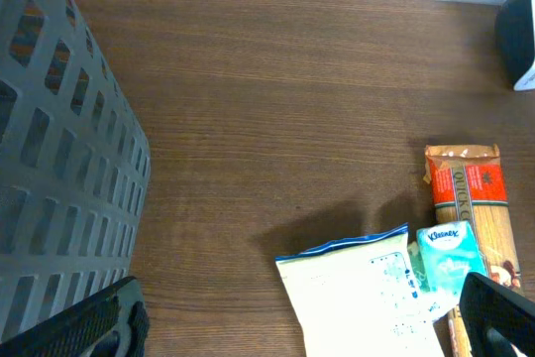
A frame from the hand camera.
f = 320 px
### Determine whether the grey slotted basket at pixel [68, 167] is within 300 millimeters of the end-effector fingertips. Return JSON.
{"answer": true}

